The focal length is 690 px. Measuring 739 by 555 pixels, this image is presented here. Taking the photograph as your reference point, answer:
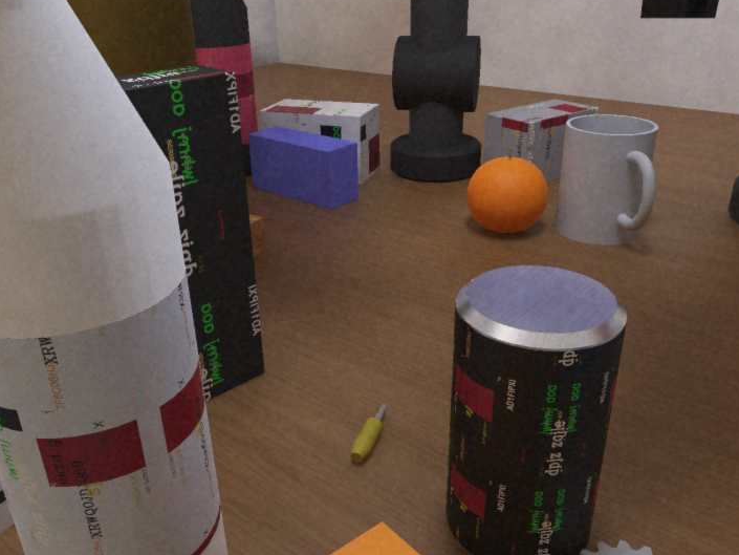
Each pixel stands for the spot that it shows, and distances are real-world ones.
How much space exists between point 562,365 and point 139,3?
1.102 feet

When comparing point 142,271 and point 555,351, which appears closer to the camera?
point 142,271

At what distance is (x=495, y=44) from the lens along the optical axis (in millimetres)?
1265

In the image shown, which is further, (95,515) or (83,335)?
(95,515)

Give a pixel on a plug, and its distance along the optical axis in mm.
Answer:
(368,436), 372 mm

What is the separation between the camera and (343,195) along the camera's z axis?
0.726 meters

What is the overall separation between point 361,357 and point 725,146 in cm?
67.8

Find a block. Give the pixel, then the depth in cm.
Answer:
[304,166], 72.1 cm

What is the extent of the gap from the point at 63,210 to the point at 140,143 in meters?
0.034

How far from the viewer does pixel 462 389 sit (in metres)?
0.279

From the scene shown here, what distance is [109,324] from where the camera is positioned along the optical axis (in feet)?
0.667

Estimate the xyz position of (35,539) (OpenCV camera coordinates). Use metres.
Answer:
(-0.117, 0.091, 0.236)

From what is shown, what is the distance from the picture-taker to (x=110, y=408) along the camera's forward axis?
0.700 ft

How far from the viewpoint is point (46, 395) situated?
0.672 ft

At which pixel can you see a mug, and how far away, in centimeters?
[606, 178], 59.9 centimeters

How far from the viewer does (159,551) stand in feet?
0.804

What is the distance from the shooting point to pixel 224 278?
1.310 ft

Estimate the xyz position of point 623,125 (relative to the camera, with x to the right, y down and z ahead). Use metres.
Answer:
(0.234, -0.140, 0.644)

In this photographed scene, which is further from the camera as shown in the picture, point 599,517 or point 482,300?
point 599,517

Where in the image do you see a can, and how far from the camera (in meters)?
[529, 413], 0.261 meters

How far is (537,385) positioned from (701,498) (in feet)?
0.495
